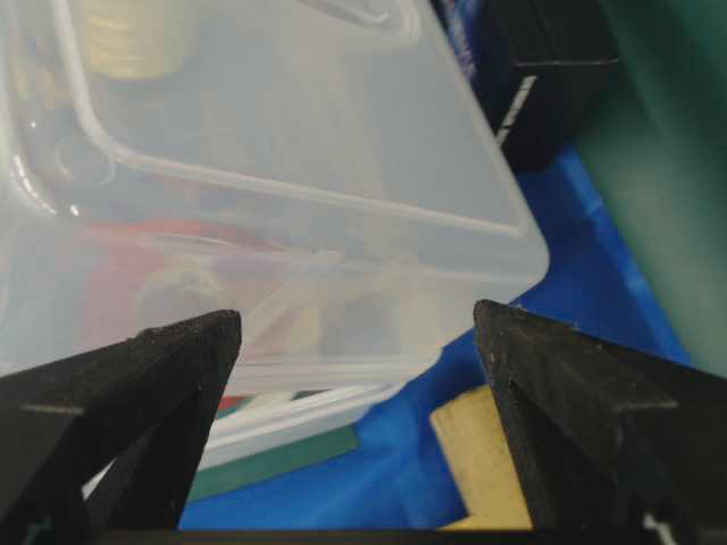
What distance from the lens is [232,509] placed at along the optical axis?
33.4 cm

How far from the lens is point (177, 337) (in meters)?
0.123

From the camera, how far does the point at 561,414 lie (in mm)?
107

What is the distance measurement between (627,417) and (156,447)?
0.252ft

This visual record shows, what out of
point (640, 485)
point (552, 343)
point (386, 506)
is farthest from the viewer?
point (386, 506)

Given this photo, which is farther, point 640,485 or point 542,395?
point 542,395

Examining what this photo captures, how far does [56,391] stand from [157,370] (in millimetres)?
19

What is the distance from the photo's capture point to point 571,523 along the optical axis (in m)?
0.114

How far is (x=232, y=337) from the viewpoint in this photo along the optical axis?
157 millimetres

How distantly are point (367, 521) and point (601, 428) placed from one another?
263mm

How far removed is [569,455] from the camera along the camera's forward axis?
4.84 inches

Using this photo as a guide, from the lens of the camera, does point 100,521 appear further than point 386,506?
No

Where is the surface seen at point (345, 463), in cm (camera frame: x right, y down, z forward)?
(-0.6, 8.6, 34.9)

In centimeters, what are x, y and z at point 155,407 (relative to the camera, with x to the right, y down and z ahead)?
(-3.1, 1.9, 11.1)

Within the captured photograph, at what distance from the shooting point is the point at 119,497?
11.8cm

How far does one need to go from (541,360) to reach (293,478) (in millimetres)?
250

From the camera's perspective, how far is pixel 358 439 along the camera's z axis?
0.352m

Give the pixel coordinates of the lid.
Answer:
[285,170]
